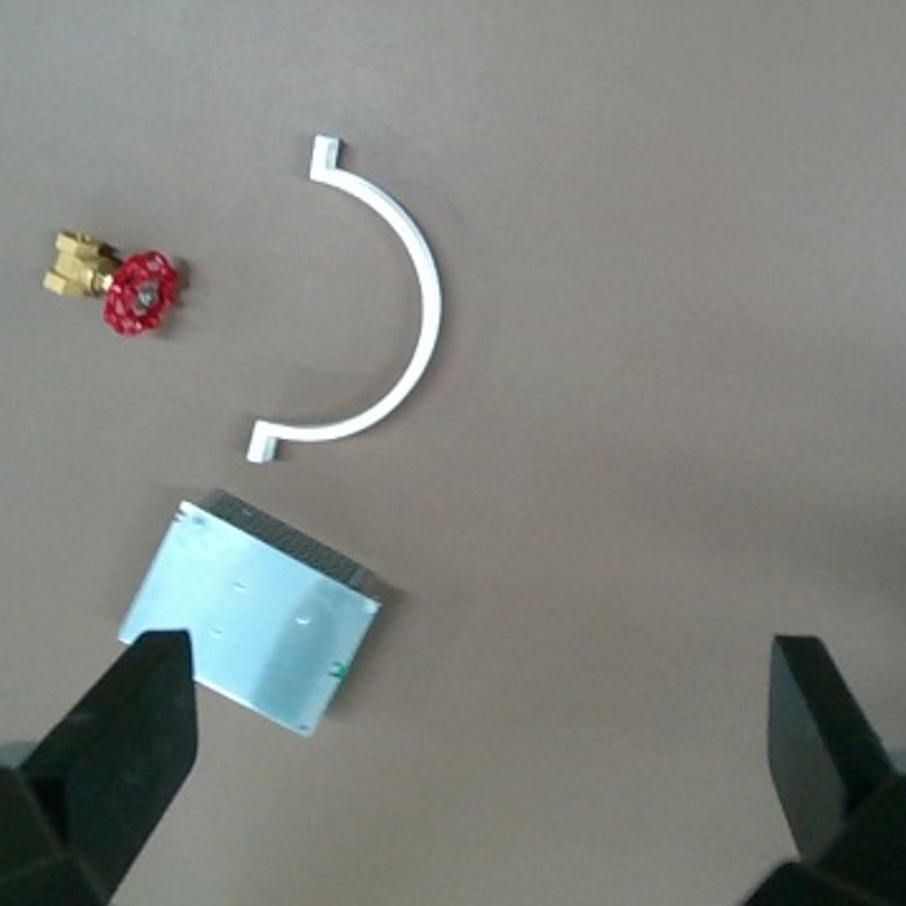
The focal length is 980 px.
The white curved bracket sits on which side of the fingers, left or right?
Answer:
Left.
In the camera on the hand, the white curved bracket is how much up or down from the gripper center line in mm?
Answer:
Up by 119 millimeters.
